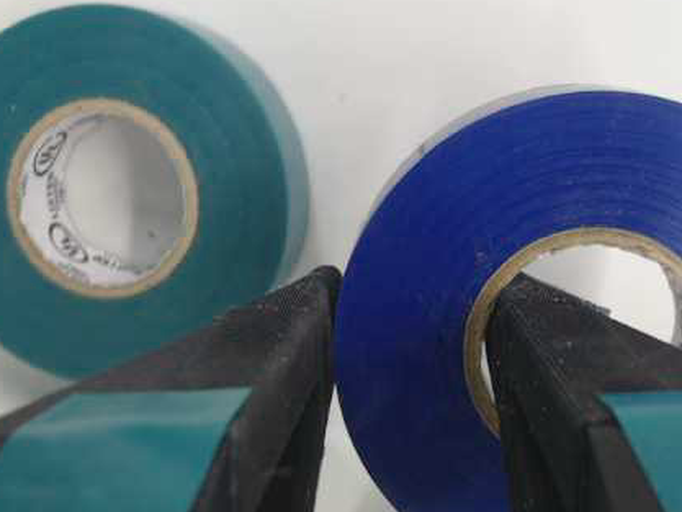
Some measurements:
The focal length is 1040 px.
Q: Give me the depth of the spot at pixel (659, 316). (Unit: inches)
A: Approx. 8.0 inches.
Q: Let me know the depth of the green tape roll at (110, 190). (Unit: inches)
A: Approx. 8.4 inches.
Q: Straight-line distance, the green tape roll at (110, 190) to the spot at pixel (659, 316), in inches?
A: Approx. 4.4 inches.
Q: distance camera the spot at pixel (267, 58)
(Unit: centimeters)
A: Approx. 20.7 centimeters.
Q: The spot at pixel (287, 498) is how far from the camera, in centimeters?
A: Approx. 13.1 centimeters.
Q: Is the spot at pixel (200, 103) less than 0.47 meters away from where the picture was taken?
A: Yes.
